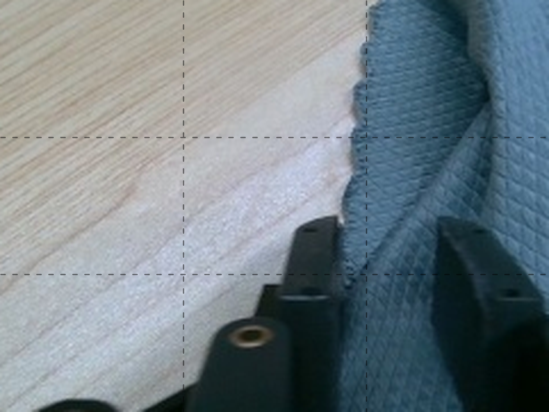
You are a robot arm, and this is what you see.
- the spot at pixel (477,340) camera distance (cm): 7
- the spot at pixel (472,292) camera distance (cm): 7
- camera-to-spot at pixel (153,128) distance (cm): 13
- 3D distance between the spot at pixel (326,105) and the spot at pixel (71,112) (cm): 7
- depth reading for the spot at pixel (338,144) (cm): 13
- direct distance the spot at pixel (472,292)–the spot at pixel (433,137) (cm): 4
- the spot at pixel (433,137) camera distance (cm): 11
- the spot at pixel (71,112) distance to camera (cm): 13
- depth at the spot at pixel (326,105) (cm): 13
